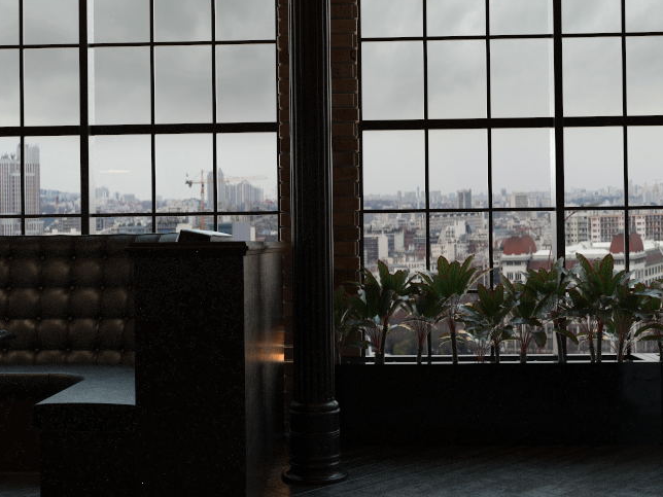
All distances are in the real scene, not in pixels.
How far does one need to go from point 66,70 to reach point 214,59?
3.10 ft

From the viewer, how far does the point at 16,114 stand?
18.9ft

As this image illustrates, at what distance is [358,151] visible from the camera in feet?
18.4

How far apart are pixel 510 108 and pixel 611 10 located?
87 centimetres

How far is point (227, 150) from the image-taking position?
5.72 m

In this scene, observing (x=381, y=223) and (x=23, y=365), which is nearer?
(x=23, y=365)

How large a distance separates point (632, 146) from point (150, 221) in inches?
120

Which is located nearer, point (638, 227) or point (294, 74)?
point (294, 74)

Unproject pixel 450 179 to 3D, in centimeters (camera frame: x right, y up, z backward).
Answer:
(74, 43, -569)

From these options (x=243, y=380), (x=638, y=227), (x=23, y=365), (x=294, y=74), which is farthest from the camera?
(x=638, y=227)

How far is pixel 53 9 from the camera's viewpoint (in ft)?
18.8

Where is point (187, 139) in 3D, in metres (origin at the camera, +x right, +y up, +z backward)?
(-0.90, 0.69, -5.72)

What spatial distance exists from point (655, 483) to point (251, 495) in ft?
6.33

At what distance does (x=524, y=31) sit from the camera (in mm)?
5668

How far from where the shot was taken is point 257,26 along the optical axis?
5708mm

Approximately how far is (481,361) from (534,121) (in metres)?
1.52

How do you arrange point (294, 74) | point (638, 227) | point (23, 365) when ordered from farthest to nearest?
point (638, 227) > point (23, 365) > point (294, 74)

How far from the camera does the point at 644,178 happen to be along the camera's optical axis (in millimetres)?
5654

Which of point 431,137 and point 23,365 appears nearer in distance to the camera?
point 23,365

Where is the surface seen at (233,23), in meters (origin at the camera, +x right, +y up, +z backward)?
(-0.62, 1.42, -5.71)

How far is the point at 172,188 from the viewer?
226 inches

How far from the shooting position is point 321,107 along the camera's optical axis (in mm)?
4388

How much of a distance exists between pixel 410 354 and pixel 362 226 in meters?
0.85
